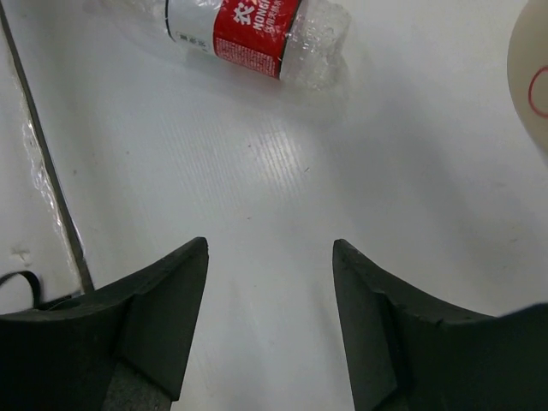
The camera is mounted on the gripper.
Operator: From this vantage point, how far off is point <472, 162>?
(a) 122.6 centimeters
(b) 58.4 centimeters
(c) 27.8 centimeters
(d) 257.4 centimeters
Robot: (c)
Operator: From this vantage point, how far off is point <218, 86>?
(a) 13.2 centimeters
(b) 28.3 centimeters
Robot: (b)
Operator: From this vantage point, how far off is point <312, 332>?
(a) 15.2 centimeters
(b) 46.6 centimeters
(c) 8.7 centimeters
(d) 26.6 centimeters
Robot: (d)
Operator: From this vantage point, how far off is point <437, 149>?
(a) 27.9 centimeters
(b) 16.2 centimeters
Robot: (a)
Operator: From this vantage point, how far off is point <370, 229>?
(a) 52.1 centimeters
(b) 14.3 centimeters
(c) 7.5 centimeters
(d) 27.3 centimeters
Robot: (d)
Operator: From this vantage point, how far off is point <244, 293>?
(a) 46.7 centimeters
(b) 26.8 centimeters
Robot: (b)
